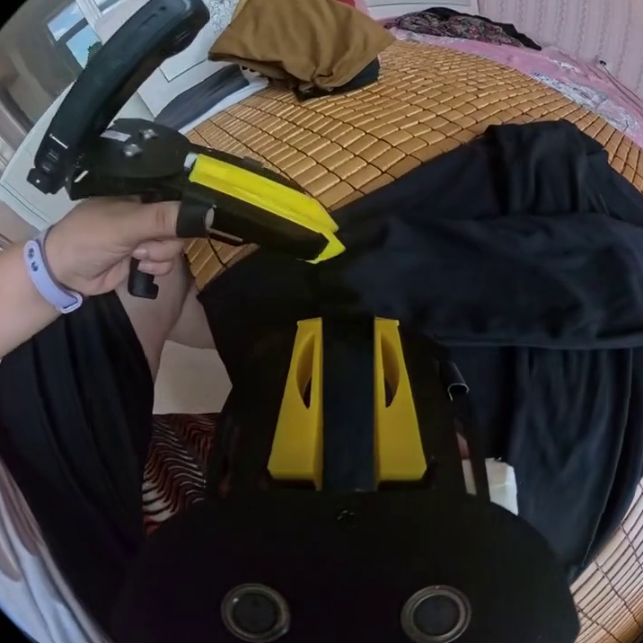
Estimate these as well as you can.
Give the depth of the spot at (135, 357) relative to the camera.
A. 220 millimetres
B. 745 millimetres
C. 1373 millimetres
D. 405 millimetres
A
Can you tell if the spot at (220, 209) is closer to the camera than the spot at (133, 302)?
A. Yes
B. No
A
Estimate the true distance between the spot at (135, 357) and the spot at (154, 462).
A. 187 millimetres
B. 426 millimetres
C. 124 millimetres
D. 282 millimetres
C
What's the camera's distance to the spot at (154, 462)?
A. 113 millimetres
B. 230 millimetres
B
